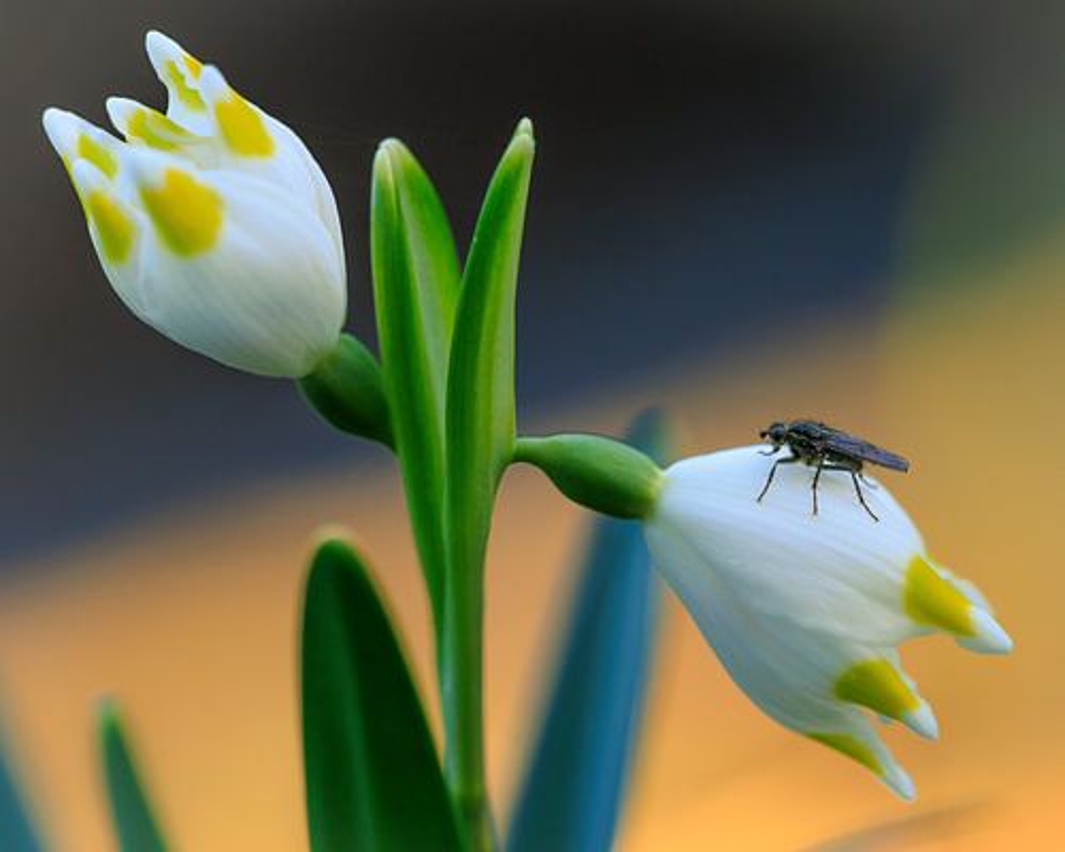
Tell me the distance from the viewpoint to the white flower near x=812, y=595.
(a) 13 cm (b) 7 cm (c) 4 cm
a
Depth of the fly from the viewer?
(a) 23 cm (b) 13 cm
b
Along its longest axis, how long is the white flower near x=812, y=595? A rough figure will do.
2 cm
